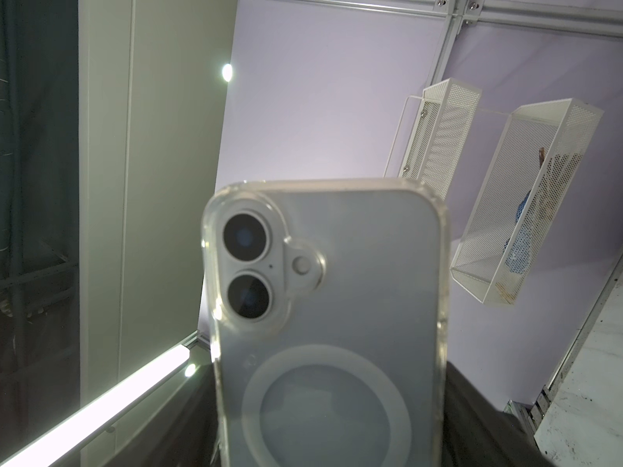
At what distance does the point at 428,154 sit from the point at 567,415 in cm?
48.4

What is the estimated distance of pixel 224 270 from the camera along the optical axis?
0.076m

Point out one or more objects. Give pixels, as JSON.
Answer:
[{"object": "phone", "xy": [326, 323]}]

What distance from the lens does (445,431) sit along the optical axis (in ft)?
0.264

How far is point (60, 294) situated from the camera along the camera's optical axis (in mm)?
1854

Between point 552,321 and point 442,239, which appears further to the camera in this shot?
point 552,321

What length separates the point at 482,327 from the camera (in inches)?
23.93

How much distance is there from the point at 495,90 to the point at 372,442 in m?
0.659

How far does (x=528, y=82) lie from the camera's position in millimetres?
496

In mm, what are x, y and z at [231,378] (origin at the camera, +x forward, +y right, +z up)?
(87, -26, -44)

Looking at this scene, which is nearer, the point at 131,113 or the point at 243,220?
the point at 243,220

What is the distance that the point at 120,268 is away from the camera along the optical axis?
1880 millimetres

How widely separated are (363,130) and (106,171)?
1668mm

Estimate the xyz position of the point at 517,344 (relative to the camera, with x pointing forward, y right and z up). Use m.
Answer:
(0.582, 0.471, -0.237)

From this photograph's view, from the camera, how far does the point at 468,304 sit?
2.003ft

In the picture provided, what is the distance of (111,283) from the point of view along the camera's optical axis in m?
1.873

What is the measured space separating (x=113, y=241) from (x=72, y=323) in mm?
720

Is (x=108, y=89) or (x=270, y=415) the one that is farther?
(x=108, y=89)
